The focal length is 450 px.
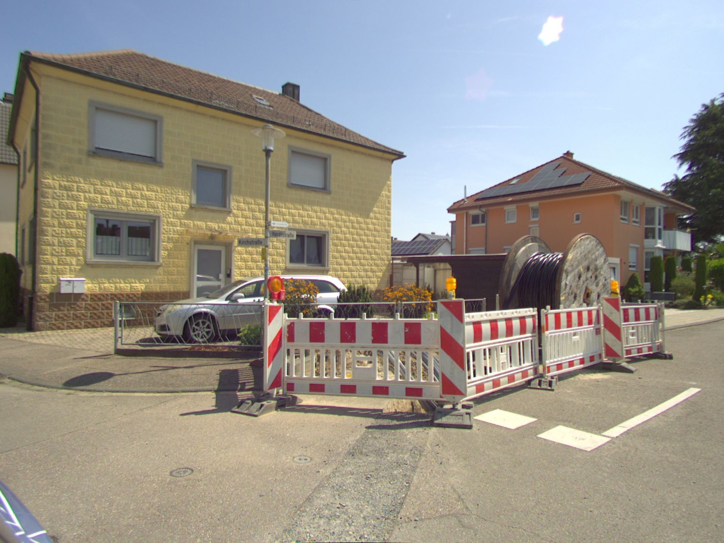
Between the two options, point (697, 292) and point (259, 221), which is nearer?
point (259, 221)

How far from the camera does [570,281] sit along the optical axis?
28.5 ft

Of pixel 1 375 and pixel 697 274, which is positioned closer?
pixel 1 375

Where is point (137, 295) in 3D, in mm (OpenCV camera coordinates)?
(-6405, 659, 12837)

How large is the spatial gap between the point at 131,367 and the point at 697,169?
183 ft

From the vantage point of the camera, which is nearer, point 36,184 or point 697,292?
point 36,184

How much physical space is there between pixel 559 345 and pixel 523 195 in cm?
2666

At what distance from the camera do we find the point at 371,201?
1859cm

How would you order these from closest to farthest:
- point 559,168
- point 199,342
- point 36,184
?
point 199,342, point 36,184, point 559,168

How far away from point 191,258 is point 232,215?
1.95 meters

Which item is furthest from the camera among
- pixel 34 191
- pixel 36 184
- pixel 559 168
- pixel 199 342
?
pixel 559 168

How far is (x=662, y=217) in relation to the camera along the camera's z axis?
100 feet

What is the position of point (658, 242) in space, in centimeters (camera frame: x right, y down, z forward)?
(1955, -184, 2996)

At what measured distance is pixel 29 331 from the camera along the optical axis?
37.8 ft

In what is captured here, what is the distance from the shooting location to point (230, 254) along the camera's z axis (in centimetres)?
1472

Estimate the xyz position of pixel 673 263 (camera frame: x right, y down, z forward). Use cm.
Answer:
(1927, -51, 2807)

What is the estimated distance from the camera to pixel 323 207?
56.0 ft

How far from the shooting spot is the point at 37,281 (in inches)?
449

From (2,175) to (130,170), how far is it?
43.7 feet

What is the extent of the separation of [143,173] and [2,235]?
13.3 m

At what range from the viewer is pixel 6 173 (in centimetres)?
2110

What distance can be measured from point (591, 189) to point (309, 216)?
19065mm

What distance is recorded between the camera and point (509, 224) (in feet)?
106
